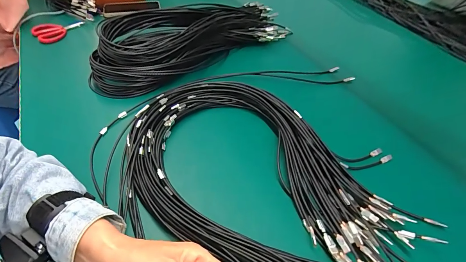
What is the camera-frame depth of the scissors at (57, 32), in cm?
70.8
